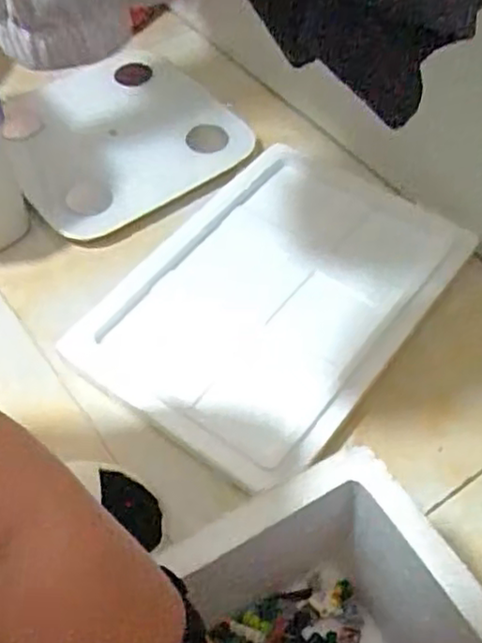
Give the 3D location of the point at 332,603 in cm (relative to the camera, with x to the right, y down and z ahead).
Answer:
(7.5, 22.9, 53.2)

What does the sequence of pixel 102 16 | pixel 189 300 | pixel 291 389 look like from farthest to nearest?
pixel 189 300 → pixel 291 389 → pixel 102 16

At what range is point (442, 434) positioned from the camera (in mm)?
661

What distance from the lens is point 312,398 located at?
652mm

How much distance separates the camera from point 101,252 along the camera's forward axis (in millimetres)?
828

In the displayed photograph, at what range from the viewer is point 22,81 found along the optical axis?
96.7 cm

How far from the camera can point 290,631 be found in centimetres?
51.9

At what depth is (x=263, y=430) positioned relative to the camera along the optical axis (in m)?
0.646

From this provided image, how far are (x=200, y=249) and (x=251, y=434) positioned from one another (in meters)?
0.251

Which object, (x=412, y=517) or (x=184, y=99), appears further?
(x=184, y=99)

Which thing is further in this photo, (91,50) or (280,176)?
(280,176)

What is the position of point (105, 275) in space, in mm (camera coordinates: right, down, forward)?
(-165, -54, 820)

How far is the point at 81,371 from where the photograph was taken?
27.56 inches

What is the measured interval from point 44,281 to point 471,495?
1.745 ft

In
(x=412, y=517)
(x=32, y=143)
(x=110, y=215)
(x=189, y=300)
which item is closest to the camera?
(x=412, y=517)

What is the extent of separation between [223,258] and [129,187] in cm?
19.6

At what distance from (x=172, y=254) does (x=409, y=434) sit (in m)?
0.344

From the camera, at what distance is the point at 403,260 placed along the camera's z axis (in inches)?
29.97

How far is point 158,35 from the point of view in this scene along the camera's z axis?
1.068m

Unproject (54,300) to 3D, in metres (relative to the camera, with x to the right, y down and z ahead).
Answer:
(-0.221, -0.023, 0.798)

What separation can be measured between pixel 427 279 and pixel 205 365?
264mm

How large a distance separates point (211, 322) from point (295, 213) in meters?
0.178

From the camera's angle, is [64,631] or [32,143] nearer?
[64,631]
